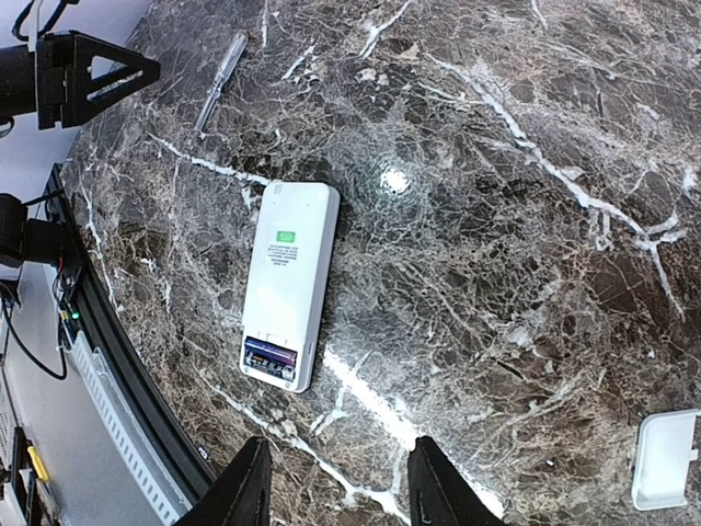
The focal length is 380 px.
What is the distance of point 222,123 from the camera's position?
31.4 cm

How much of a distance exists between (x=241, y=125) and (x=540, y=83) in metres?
0.237

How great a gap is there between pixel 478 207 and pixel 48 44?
29.8 cm

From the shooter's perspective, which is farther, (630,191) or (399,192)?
(399,192)

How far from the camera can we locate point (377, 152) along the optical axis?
0.237m

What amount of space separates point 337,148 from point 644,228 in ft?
0.661

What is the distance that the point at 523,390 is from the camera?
0.591 ft

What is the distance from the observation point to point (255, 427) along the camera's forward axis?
0.259 metres

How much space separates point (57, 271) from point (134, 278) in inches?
9.03

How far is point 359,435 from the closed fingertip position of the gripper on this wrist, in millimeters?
140

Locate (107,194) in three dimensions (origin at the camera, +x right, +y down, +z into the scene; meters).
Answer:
(-0.295, -0.088, 0.409)

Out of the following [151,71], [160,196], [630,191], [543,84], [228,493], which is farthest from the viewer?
[160,196]

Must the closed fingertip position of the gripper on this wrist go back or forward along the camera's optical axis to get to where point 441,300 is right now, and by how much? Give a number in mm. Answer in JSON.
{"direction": "forward", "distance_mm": 114}

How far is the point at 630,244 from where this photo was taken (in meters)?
0.160

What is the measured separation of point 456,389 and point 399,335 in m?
0.046

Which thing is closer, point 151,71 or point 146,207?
point 151,71

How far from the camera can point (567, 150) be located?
181 millimetres

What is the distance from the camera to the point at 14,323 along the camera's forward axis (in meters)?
0.596

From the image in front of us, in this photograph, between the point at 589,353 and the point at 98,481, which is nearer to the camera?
the point at 589,353

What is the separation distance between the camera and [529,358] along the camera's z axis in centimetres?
18.1

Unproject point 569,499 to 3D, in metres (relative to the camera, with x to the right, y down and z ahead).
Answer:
(0.129, 0.133, 0.156)

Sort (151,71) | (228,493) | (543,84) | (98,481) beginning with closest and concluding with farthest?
(228,493), (543,84), (151,71), (98,481)

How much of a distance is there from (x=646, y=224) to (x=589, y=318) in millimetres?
62

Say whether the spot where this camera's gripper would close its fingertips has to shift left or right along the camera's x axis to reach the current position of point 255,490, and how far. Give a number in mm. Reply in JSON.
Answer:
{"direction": "left", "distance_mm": 20}

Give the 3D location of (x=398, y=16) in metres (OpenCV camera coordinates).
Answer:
(0.044, -0.188, 0.241)

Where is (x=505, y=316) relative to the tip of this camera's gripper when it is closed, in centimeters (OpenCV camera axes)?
(9.0, -2.4, 9.6)

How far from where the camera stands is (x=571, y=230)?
6.98 inches
